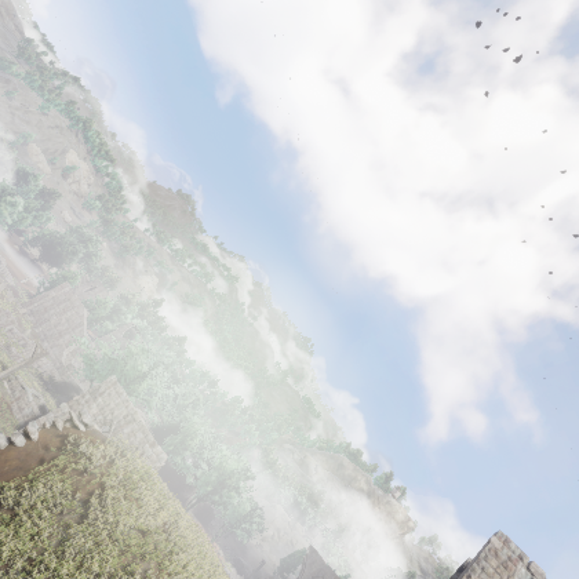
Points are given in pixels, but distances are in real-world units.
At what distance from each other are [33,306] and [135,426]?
1628 inches

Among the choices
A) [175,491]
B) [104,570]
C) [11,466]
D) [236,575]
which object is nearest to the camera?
[104,570]

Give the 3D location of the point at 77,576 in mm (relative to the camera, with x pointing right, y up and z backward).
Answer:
(-3374, -4642, -7401)

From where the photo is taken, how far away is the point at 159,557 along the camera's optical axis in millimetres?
8165

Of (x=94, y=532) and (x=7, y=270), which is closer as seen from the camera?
(x=94, y=532)

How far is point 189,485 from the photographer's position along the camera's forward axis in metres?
56.5

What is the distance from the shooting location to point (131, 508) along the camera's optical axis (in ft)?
29.1

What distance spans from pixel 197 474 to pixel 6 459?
47.8 m

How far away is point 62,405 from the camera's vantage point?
88.6ft

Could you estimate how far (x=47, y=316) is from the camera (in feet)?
189

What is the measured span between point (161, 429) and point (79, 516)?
4966cm

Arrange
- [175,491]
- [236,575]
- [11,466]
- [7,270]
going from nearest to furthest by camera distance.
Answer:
[11,466]
[236,575]
[175,491]
[7,270]

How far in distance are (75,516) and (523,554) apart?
628 inches

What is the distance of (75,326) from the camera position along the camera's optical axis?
55.8 meters

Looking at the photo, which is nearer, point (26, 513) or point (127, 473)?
point (26, 513)

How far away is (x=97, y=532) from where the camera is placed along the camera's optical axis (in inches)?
321

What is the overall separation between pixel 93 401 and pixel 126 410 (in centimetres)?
216

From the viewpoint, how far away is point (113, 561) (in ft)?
25.7

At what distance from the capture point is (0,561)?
7.24 m

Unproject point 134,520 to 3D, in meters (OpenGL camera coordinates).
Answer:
(-2.90, -4.39, -8.64)

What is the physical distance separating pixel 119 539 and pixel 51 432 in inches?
117

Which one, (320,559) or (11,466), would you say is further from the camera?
(320,559)

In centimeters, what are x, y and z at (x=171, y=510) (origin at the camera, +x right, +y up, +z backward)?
(-240, -460, -937)
